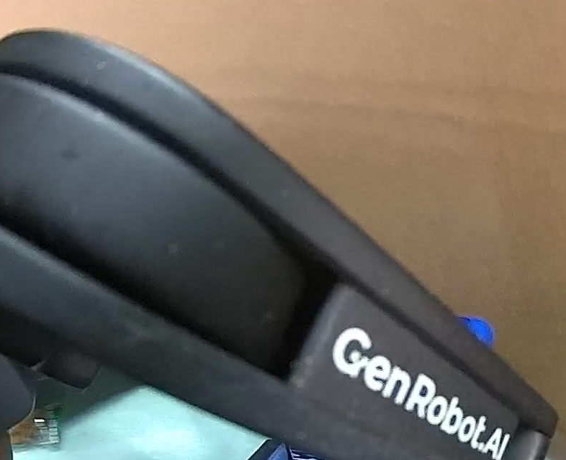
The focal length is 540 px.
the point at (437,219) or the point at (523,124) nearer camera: the point at (523,124)
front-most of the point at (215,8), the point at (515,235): the point at (515,235)
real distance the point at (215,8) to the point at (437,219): 13.1 cm
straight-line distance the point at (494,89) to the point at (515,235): 4.6 cm
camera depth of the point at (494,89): 14.9 cm
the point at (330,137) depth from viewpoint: 19.4 cm
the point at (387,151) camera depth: 17.9 cm
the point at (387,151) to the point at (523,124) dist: 4.8 cm
